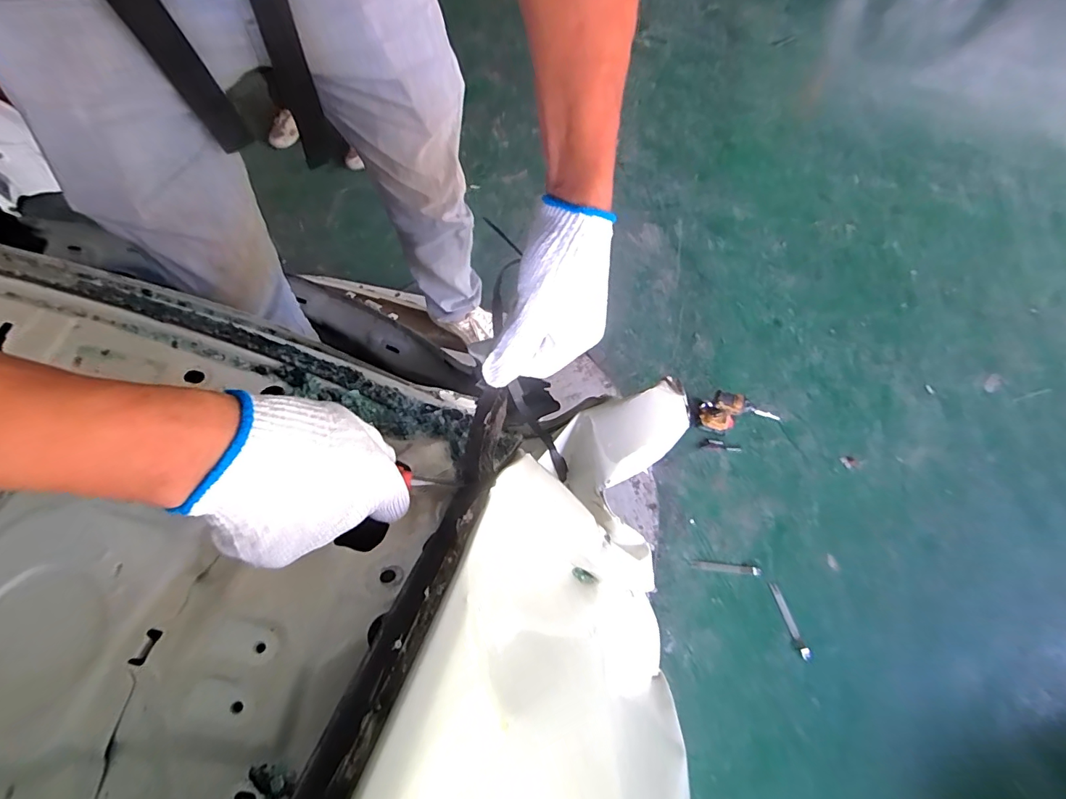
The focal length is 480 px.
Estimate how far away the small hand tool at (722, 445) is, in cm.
173.9
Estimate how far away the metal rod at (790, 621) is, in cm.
155.3
